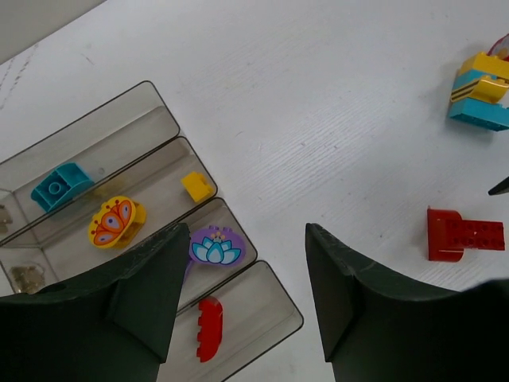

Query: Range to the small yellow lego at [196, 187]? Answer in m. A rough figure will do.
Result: 0.35
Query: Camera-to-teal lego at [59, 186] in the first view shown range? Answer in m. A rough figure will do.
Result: 0.34
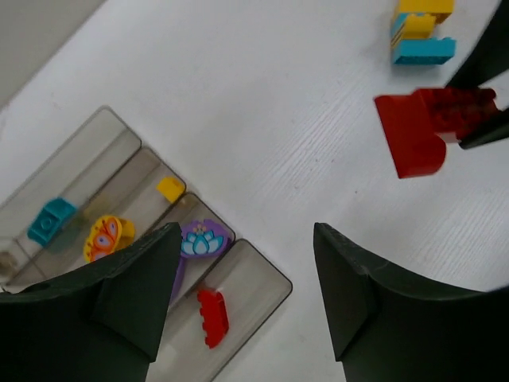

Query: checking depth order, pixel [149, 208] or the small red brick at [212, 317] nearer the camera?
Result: small red brick at [212, 317]
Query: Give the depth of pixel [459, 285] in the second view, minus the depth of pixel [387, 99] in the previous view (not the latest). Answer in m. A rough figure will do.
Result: -0.05
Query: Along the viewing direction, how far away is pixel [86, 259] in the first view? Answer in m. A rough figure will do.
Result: 0.37
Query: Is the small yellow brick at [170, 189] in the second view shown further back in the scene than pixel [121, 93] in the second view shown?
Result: No
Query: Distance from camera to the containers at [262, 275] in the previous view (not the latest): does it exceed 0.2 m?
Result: Yes
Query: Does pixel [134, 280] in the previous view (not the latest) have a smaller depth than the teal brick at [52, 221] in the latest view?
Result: Yes
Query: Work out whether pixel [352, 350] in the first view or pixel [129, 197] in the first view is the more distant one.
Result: pixel [129, 197] in the first view
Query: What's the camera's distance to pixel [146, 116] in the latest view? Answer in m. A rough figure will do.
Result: 0.44
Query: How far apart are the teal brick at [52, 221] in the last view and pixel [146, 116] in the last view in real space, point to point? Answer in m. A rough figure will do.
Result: 0.18
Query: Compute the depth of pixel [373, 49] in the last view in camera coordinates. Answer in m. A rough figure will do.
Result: 0.42
